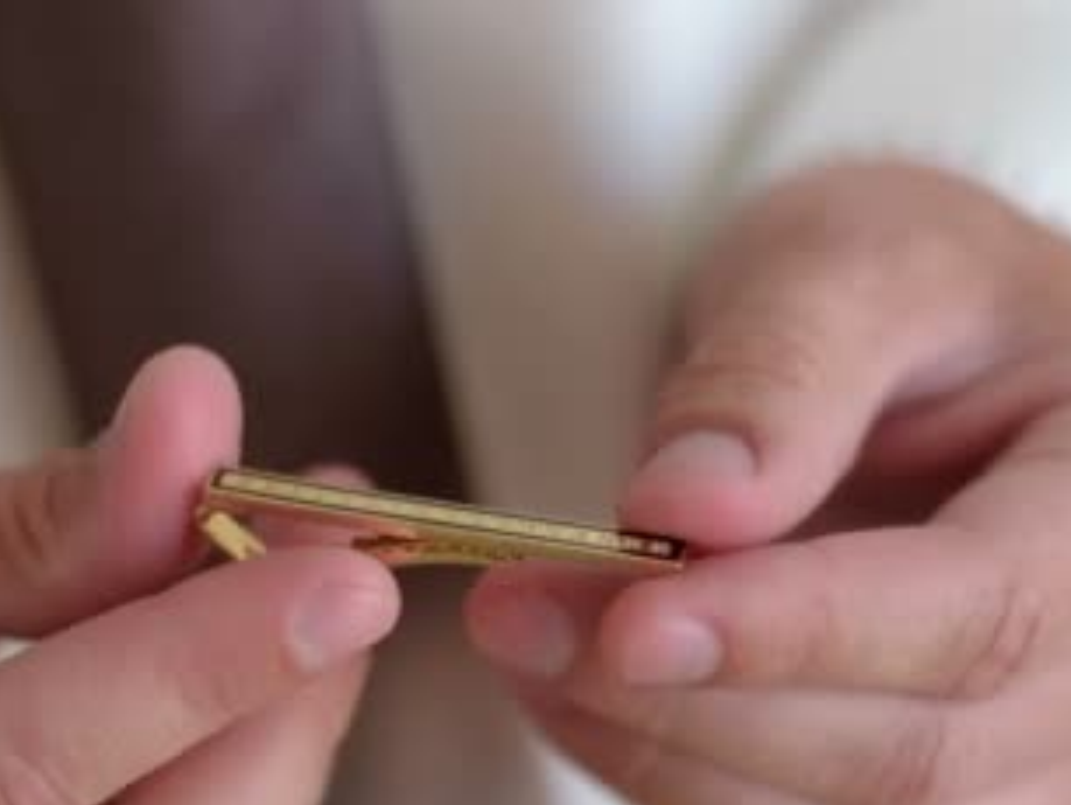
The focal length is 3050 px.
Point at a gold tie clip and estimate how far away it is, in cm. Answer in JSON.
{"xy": [421, 526], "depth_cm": 33.2}
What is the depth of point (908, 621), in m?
0.358
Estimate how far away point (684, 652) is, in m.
0.341
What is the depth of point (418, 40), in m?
0.422
